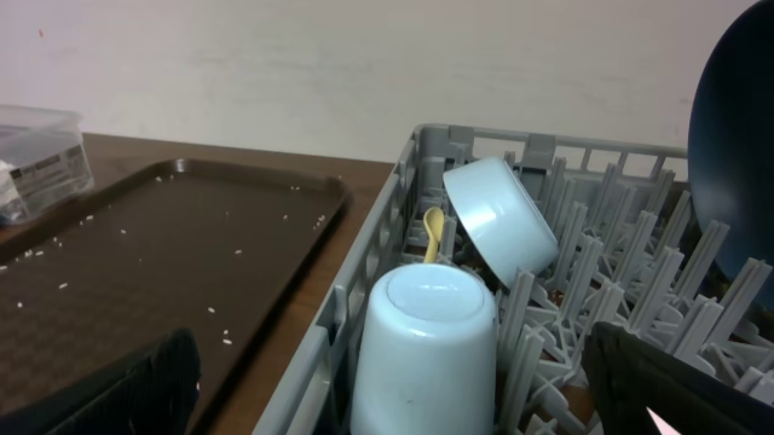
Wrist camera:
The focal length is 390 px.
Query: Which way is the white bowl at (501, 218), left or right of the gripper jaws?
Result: right
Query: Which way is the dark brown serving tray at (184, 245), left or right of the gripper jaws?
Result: left
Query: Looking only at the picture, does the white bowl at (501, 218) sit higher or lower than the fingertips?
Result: higher
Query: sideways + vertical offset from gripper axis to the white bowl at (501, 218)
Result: right: 8.4 cm, down: 4.9 cm
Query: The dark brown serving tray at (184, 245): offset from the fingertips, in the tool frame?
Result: left: 21.3 cm, down: 13.0 cm, forward: 29.0 cm
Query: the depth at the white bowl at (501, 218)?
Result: 28.5 cm
